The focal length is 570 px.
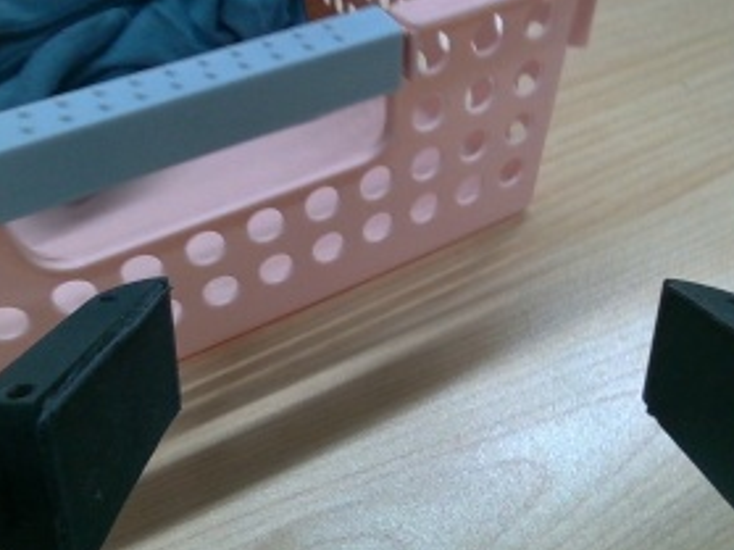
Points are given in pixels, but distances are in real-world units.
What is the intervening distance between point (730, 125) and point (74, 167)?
0.749ft

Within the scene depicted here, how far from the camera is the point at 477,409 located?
5.67 inches

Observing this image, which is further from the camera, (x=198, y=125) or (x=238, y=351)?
(x=238, y=351)

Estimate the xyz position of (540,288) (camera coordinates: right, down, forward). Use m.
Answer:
(0.051, 0.004, 0.169)

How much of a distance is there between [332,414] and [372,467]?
1.7 centimetres

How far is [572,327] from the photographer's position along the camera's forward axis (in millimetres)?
159

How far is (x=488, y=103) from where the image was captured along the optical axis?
0.476 feet

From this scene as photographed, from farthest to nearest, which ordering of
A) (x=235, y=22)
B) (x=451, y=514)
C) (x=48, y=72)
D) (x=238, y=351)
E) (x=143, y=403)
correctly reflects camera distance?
(x=235, y=22), (x=48, y=72), (x=238, y=351), (x=451, y=514), (x=143, y=403)

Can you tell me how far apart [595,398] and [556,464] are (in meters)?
0.022

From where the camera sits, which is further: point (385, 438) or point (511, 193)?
point (511, 193)

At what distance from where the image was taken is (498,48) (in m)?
0.133

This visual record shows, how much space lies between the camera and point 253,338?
164 millimetres

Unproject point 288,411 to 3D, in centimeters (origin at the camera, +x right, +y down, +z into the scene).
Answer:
(-2.0, 3.5, 14.7)

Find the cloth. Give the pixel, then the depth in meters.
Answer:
[69,14], 0.196 meters

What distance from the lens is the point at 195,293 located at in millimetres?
140

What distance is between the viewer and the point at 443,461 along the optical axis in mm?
135

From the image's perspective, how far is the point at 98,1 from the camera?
0.198 m

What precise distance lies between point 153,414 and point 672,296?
0.269 feet
